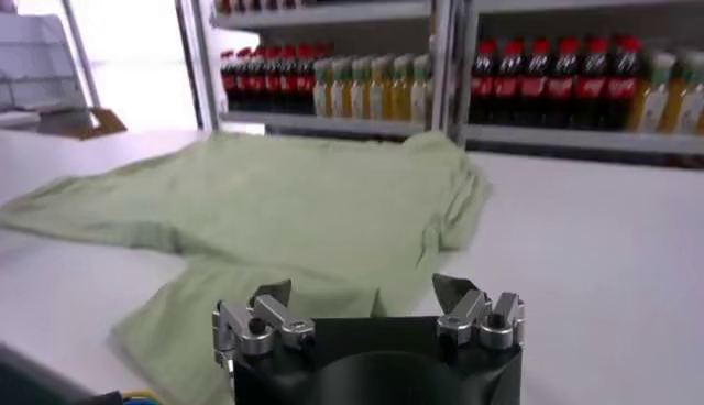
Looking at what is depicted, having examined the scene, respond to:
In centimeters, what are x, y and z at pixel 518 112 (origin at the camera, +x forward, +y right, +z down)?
(62.7, 28.1, -16.3)

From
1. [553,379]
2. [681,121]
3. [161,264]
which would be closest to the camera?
[553,379]

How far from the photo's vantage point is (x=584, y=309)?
224mm

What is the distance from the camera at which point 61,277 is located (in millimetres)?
283

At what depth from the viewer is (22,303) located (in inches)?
10.39

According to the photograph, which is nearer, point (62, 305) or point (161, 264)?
point (62, 305)

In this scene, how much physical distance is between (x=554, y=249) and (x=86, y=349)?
12.91 inches

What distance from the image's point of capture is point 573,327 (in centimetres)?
21.4

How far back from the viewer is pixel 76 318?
24.8cm

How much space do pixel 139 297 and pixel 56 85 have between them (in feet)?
11.13

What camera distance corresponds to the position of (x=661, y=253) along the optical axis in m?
0.27

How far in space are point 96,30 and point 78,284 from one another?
316.2 cm

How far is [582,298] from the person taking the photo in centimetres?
23.1

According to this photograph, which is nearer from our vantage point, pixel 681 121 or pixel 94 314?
pixel 94 314

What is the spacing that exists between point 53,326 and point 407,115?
0.62 m

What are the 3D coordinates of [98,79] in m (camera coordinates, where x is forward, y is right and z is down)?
(2.809, -2.002, -0.988)

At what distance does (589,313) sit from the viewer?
22.2cm

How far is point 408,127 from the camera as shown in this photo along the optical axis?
0.71 m

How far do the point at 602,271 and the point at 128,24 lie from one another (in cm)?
308.6

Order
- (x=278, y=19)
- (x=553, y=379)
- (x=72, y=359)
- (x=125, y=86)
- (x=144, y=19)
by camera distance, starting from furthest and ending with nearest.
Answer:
(x=125, y=86)
(x=144, y=19)
(x=278, y=19)
(x=72, y=359)
(x=553, y=379)

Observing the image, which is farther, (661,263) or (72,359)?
(661,263)

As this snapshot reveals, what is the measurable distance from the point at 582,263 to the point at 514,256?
0.152ft

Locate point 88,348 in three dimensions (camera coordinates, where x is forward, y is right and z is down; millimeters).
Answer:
(225, -166, 88)
